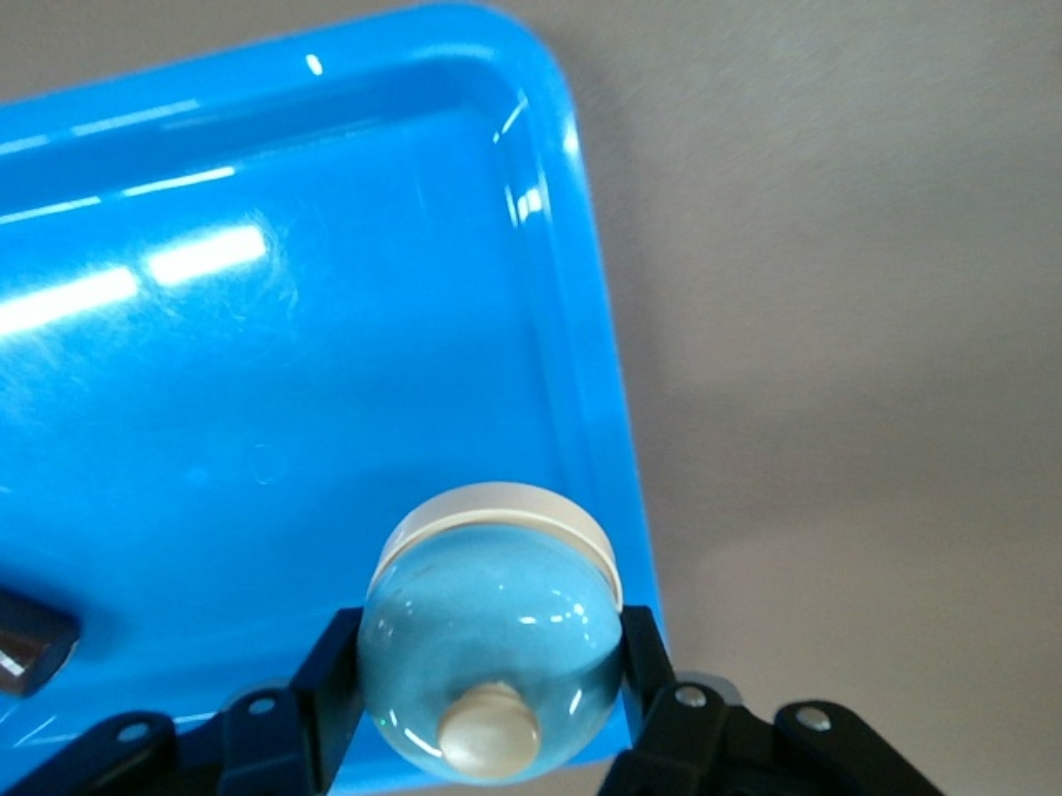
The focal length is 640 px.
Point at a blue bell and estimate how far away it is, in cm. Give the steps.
Position in the image: (488, 640)
Edge pixels: (359, 633), (621, 633)
Size in pixels = 621 - 359 = 262 px
Real size ~ 5.4 cm
Depth = focal length * real size / size in pixels = 640 * 5.4 / 262 = 13.2 cm
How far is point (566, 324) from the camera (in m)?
0.202
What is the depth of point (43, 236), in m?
0.229
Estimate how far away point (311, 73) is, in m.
0.187
